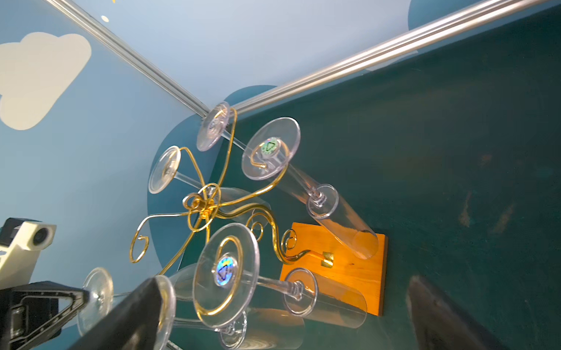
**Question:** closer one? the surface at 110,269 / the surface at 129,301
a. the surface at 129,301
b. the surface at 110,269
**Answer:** a

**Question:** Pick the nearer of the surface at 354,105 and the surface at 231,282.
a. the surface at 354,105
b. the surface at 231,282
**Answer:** b

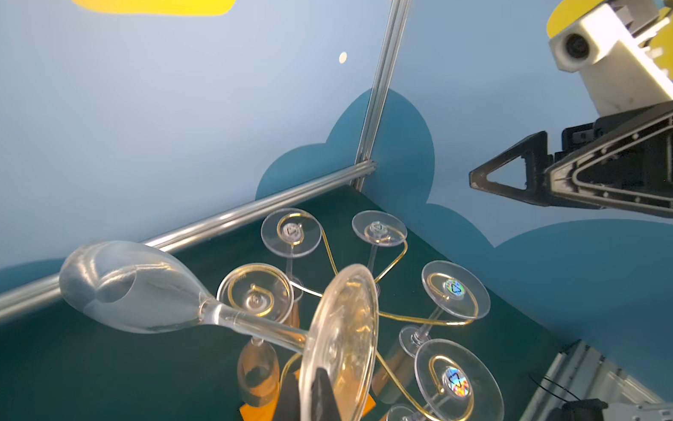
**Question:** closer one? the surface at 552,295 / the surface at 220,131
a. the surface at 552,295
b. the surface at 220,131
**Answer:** b

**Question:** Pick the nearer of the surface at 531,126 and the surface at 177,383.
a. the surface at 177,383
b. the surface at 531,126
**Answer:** a

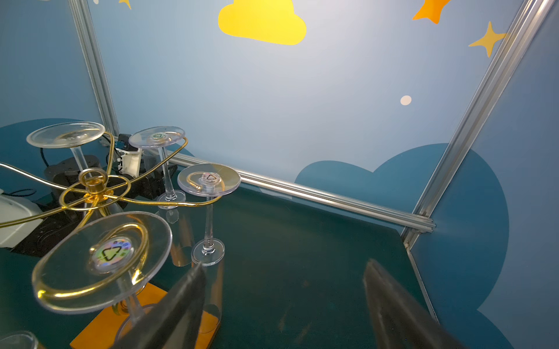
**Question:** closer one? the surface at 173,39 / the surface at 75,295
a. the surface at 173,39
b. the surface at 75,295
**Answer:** b

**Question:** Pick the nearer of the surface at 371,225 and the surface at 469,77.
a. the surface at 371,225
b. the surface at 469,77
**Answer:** b

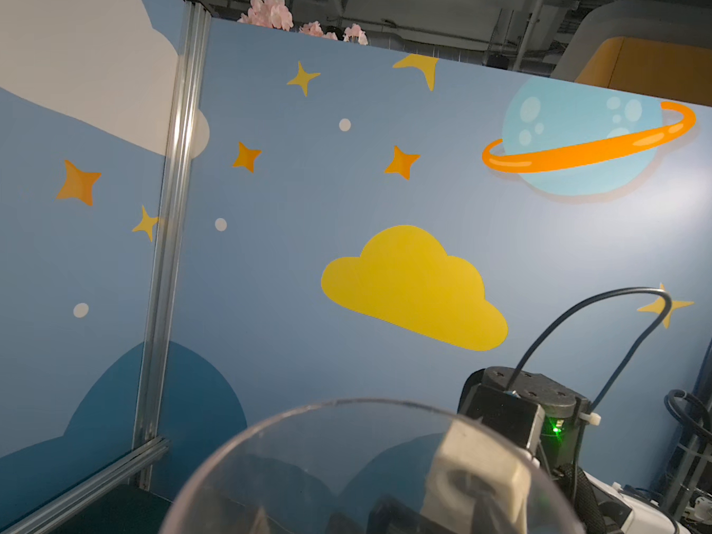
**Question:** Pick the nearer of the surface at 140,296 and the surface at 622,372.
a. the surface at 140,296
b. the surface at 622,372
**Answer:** b

